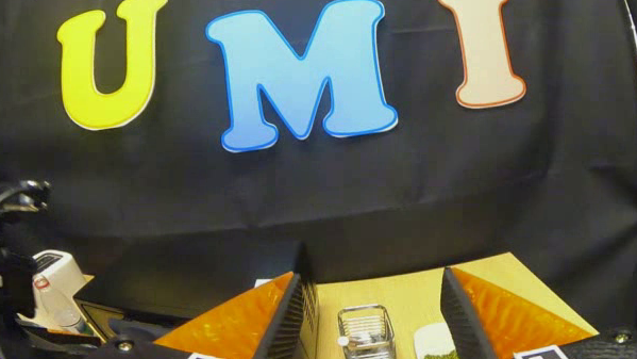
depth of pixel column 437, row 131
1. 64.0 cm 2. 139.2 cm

1

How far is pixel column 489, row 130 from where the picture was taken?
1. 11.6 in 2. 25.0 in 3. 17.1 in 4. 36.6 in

2

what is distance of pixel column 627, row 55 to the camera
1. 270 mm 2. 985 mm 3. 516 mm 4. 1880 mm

3

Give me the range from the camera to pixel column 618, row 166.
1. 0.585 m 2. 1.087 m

1

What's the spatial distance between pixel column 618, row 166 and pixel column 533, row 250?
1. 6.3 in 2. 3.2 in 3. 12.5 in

3

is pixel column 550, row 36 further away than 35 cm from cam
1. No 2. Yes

2

